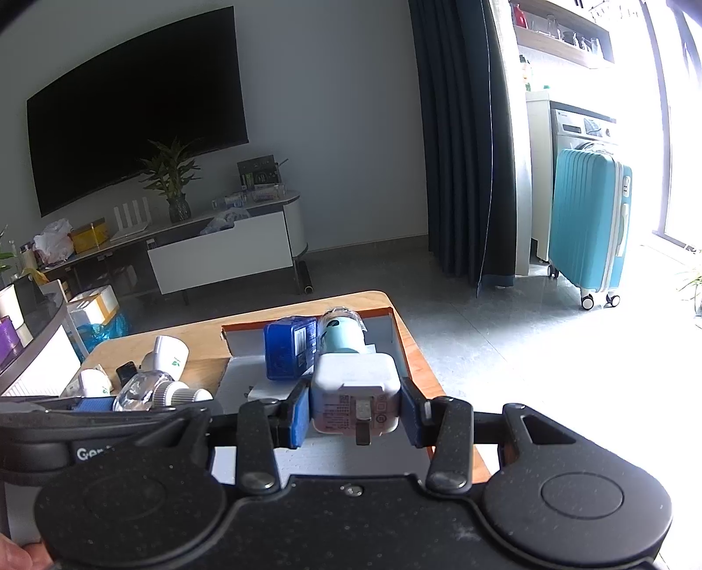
Can you estimate how far the white plug adapter at (355, 394) is from pixel (391, 418), in mm? 17 millimetres or so.
50 millimetres: is the white plug adapter at (355, 394) farther than that from the camera? Return a boolean. true
From the camera, how far is pixel (525, 347), in mm? I'd estimate 934 millimetres.
